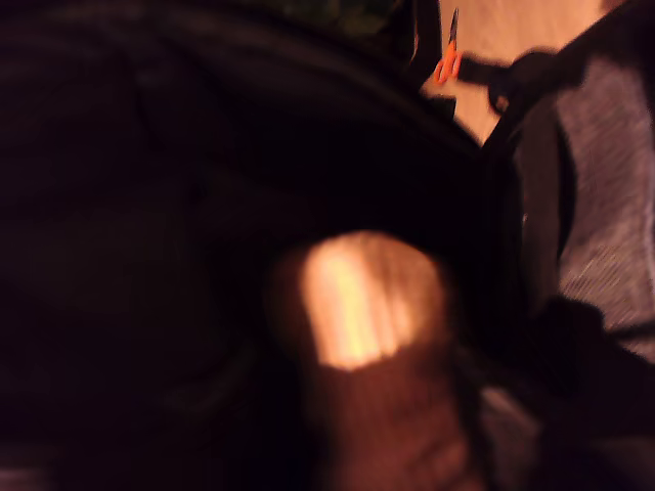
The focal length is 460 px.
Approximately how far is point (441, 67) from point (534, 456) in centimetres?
63.4

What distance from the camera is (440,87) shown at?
0.631m

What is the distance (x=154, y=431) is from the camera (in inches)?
3.31

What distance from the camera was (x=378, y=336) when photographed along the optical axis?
12.3cm

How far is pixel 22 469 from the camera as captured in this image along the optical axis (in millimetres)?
55

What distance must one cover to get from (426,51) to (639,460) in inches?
25.74

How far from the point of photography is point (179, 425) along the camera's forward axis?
0.088 meters

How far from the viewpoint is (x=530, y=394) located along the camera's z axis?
9.5 centimetres

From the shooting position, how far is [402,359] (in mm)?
121

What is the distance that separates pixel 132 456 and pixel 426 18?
676 millimetres

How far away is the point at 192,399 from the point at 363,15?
2.148ft

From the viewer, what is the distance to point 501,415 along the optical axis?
96 millimetres

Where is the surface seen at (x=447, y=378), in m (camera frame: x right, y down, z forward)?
(0.029, 0.033, 0.119)

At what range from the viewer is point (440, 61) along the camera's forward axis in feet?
2.113

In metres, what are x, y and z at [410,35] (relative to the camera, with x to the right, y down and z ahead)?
(0.109, -0.308, 0.663)

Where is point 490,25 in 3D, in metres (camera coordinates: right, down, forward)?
(0.184, -0.267, 0.549)

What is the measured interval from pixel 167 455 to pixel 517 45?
0.541m
